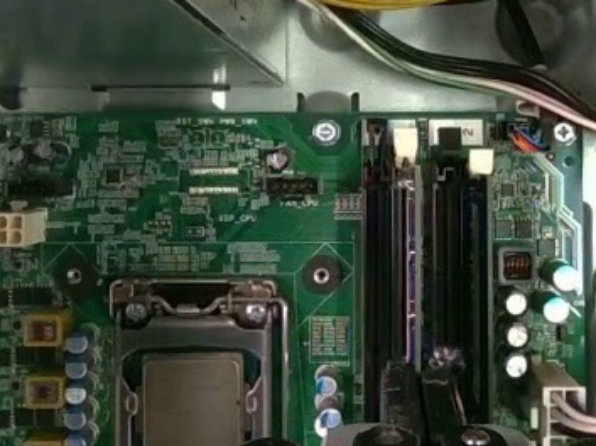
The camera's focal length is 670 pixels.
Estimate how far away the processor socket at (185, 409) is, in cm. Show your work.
Physical size ≈ 3.1 cm
Endpoints: (139, 409), (243, 409)
Size in pixels = 243 - 139 = 104 px
Distance from the camera = focal length × physical size / size in pixels = 670 × 3.1 / 104 = 20.0 cm
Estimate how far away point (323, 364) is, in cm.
20.2
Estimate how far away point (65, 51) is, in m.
0.143
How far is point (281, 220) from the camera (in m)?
0.204
